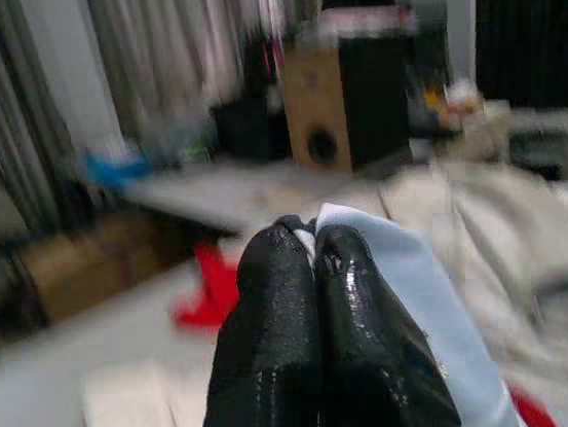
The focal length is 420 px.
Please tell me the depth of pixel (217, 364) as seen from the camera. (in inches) 2.5 inches
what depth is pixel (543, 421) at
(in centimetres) 33.7 centimetres
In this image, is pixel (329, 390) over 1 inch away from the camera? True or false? true
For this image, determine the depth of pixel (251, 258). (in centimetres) 8.0 centimetres
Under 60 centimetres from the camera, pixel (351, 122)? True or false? false
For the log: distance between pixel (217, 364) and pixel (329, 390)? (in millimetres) 18 millimetres
